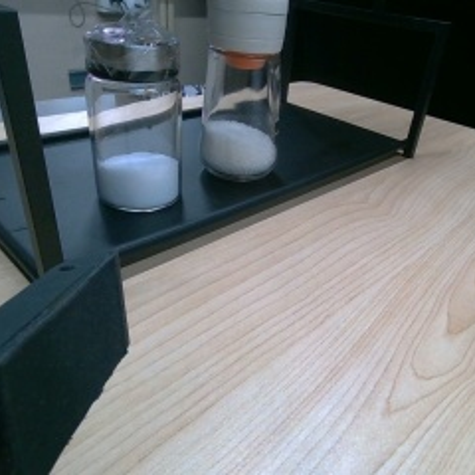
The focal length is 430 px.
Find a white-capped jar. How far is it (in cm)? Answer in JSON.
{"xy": [242, 94], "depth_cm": 32.1}
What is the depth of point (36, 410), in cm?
6.4
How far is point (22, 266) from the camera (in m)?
0.233
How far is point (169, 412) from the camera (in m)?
0.173
